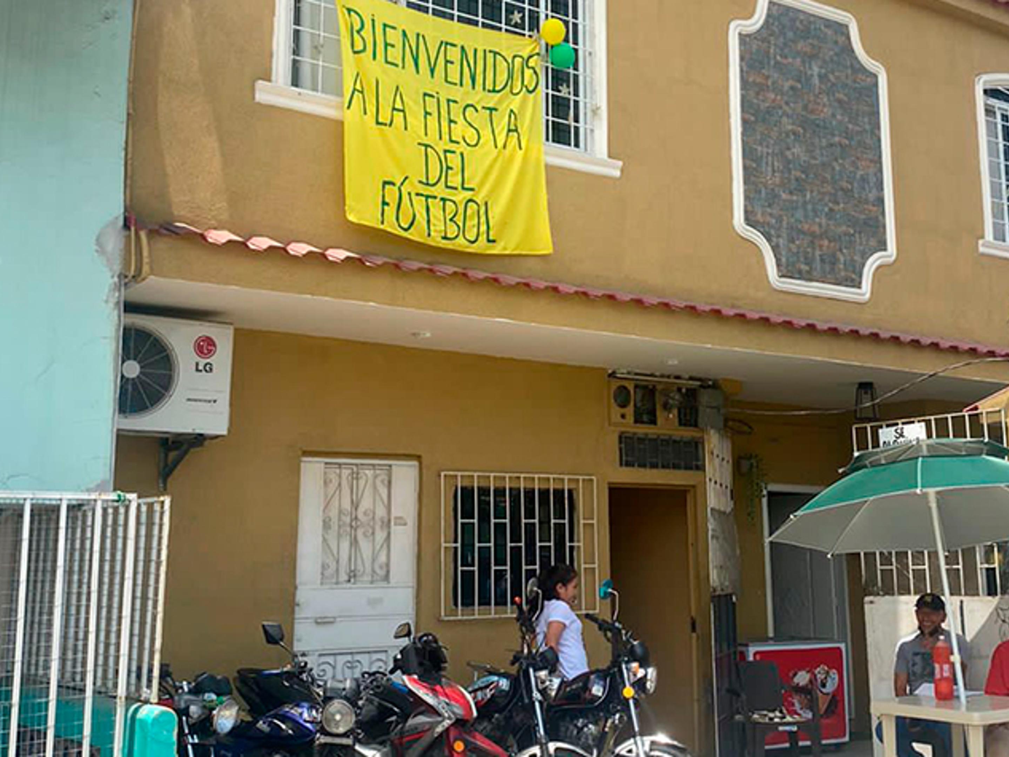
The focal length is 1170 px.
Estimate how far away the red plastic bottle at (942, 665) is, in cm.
701.6
